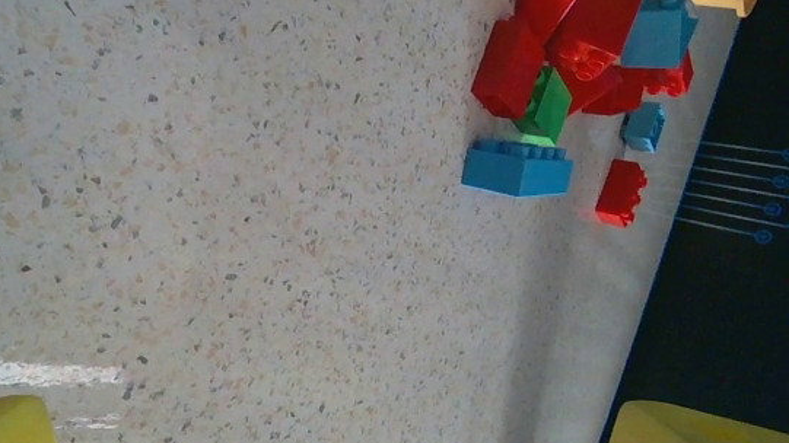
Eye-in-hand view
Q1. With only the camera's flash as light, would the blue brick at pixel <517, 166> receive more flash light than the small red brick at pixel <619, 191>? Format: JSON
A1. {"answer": "yes"}

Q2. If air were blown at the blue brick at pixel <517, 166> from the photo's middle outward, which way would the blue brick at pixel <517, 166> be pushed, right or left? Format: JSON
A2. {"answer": "right"}

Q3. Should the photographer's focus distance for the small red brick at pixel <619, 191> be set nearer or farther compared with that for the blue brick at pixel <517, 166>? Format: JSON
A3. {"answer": "farther"}

